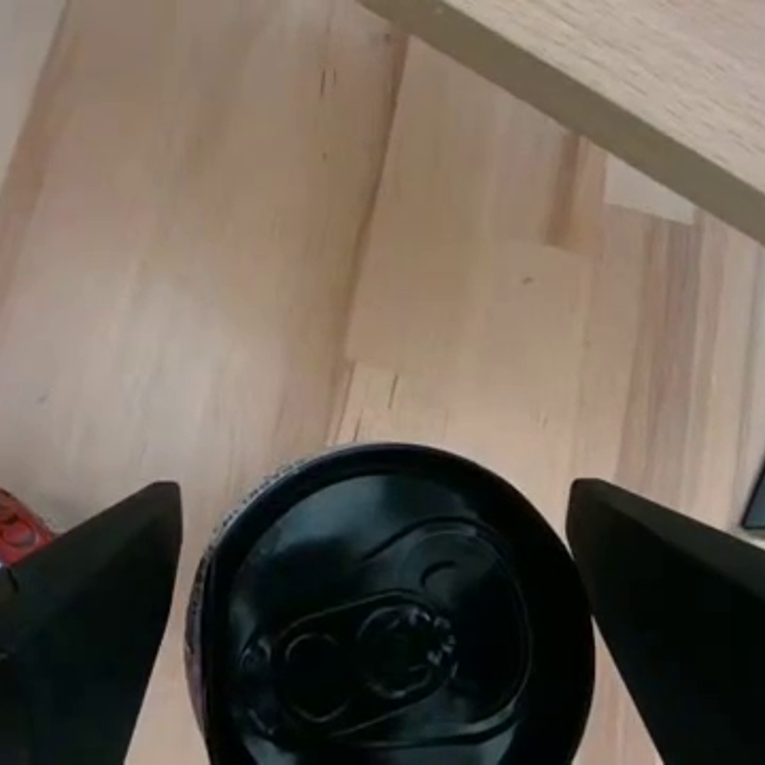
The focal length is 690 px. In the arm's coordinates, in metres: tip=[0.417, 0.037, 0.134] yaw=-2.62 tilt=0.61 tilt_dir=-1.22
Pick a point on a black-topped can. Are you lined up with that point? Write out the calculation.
Black-topped can: at (392, 619)
Where the gripper would land if it went straight down: (384, 504)
Gap right in the image ≈ -0.001 m
Gap up in the image ≈ -0.016 m
Image right, in the arm's axes = (cos(yaw), sin(yaw)) = (cos(-2.62), sin(-2.62)) = (-0.867, -0.498)
Image up, in the arm's axes = (-sin(yaw), cos(yaw)) = (0.498, -0.867)
Move = gap right · image right + gap up · image up = -0.001 · (-0.867, -0.498) + (-0.016) · (0.498, -0.867) = (-0.007, 0.014) m
Target = tip + move = (0.417, 0.037) + (-0.007, 0.014) = (0.410, 0.051) m
Distance to move = √((-0.007)² + 0.014²) = 0.016 m
Lined up (within 0.02 m)? 0.016 < 0.02, so yes
